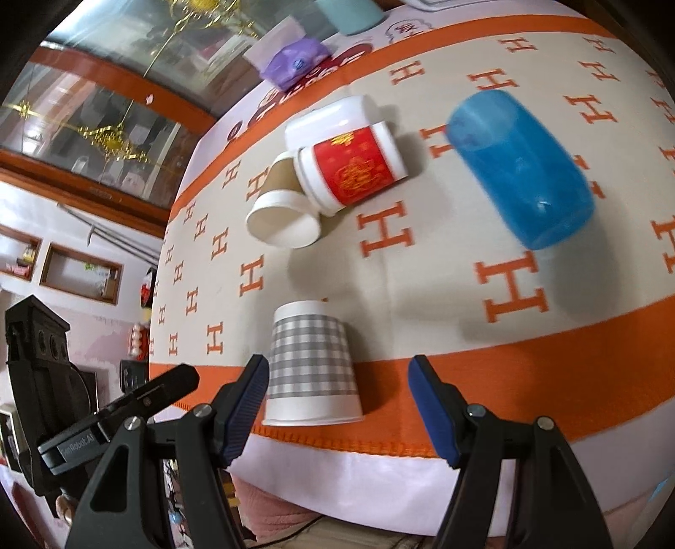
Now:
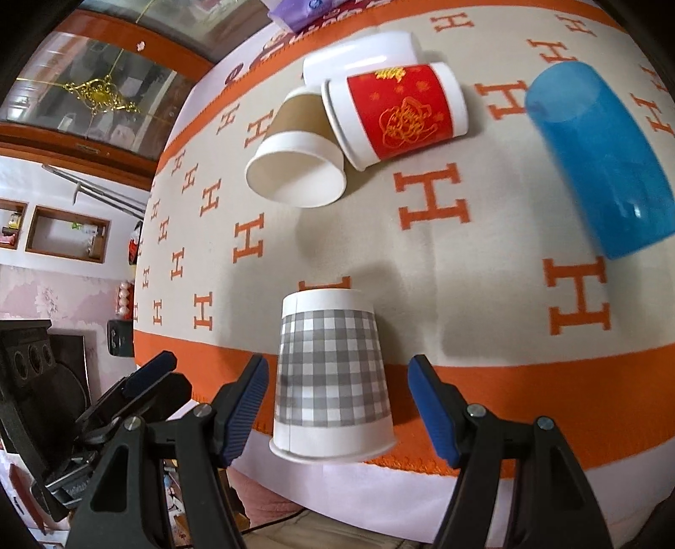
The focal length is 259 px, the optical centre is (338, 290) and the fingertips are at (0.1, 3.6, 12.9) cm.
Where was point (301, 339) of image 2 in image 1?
[285, 336]
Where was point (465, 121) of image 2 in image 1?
[402, 167]
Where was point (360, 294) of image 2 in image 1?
[328, 304]
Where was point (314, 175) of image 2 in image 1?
[298, 224]
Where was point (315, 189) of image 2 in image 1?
[299, 234]
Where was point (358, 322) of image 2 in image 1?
[326, 323]
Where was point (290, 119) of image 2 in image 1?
[277, 180]
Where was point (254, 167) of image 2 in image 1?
[252, 219]
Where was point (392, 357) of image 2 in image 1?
[360, 357]
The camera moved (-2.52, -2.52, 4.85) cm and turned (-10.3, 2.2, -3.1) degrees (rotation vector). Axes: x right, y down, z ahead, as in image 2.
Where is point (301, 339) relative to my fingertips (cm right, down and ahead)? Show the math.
In image 1: (285, 336)
Lens distortion: small
Without the rotation = (285, 336) rotated by (10.3, -2.2, 3.1) degrees = (274, 286)
Disparity in y = 286 - 339 = -53 px
Pixels from centre = 286 - 290 = -4 px
Depth = (focal length * move down - pixels from centre * move ahead) / disparity = (259 * (-2.52) - (-4) * 4.85) / (-53) = (-652.68 - (-19.4)) / (-53) = -633.28 / (-53) = 11.9 cm
Right of the camera = (x - centre x) * depth / focal length = (301 - 338) * 11.9 / 259 = -1.7 cm
Down from the camera = (y - centre y) * depth / focal length = (339 - 290) * 11.9 / 259 = 2.3 cm
Offset = (right, down, depth) - fingertips = (-1.7, 2.3, 11.9) - (0.1, 3.6, 12.9) = (-1.8, -1.3, -1.0) cm
Between the fingers? maybe
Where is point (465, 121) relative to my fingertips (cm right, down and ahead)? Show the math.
In image 1: (402, 167)
Lens distortion: too large to triangulate
Depth ≈ 11.3 cm
Right of the camera ≈ 7.4 cm
Down from the camera ≈ -9.8 cm
Offset = (right, down, depth) - fingertips = (7.4, -9.8, 11.3) - (0.1, 3.6, 12.9) = (7.3, -13.4, -1.6) cm
Between the fingers? no
